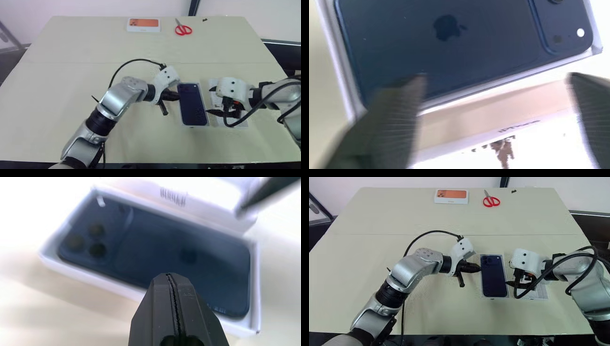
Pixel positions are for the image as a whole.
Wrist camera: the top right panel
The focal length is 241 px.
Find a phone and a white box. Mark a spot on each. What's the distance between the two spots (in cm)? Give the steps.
Phone: pixel (449, 27), depth ≈ 15.0 cm
White box: pixel (330, 22), depth ≈ 13.6 cm
Difference across the image ≈ 6.7 cm
Depth difference = 15.0 − 13.6 = 1.4 cm
Distance = √(difference across the image² + depth difference²) = √(6.7² + 1.4²) = 6.8 cm
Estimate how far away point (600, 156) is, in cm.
7.8
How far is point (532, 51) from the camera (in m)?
0.166
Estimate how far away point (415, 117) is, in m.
0.089
